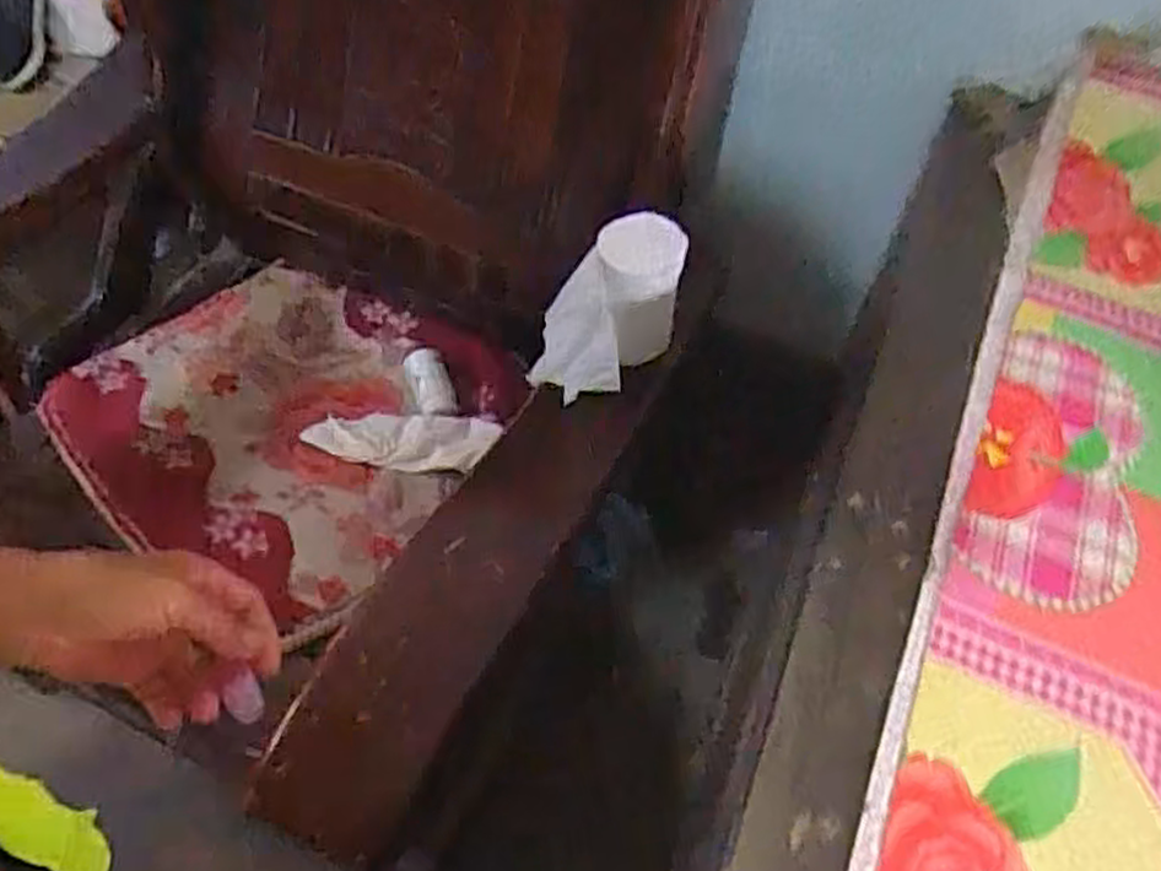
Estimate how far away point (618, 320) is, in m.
0.76
